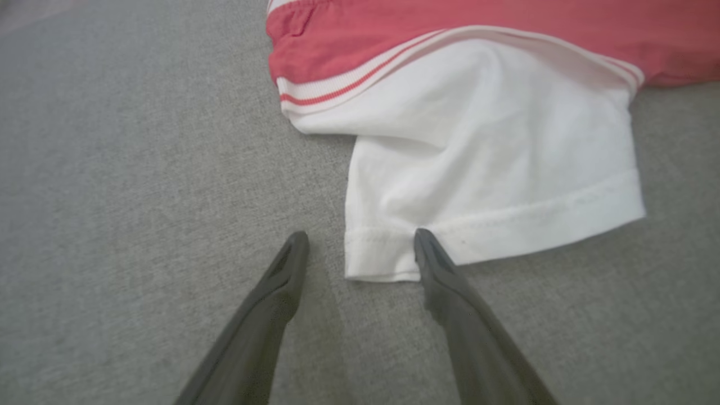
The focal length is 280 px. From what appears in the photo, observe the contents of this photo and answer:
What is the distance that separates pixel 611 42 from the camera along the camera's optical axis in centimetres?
11.4

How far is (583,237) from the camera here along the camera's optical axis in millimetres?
93

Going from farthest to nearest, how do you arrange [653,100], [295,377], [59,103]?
1. [59,103]
2. [653,100]
3. [295,377]

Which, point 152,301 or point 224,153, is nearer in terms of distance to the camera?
point 152,301

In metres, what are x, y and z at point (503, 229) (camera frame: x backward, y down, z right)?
(-0.095, 0.005, 0.050)

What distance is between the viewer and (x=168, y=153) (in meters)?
0.120

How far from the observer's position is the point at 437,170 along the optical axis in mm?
99

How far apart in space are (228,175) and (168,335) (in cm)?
6.2

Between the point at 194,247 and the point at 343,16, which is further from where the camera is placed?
the point at 343,16

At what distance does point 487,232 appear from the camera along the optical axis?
0.095 m

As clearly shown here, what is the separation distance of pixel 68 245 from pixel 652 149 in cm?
24.4

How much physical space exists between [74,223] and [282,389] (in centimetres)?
11.1

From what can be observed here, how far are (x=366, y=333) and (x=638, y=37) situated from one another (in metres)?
0.171

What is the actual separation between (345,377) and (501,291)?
5.9 cm

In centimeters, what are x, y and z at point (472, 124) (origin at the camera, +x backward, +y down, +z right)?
(-9.7, -3.2, 4.0)

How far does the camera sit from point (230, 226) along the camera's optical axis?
10.4cm

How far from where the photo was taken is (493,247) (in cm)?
9.5

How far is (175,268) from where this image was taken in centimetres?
9.9

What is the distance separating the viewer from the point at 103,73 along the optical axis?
0.497 feet

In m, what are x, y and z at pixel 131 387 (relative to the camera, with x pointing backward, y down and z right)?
(-0.086, 0.057, -0.075)

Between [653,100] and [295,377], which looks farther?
[653,100]

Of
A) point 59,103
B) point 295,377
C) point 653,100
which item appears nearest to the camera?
point 295,377

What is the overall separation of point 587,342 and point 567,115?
80 mm
